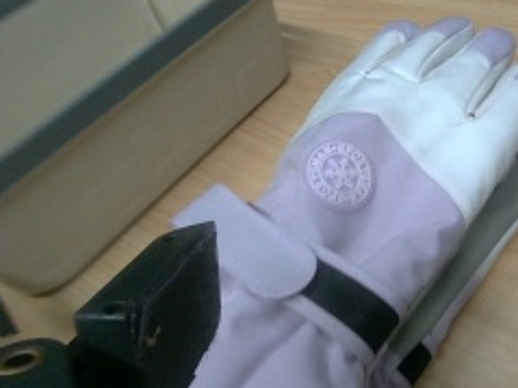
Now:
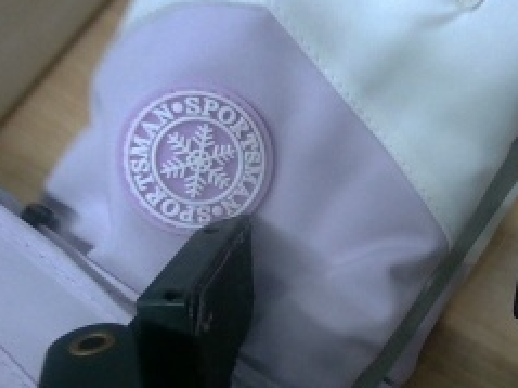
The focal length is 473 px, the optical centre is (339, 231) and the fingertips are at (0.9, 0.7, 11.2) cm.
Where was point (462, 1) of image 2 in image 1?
[468, 117]
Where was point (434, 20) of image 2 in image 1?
[455, 124]
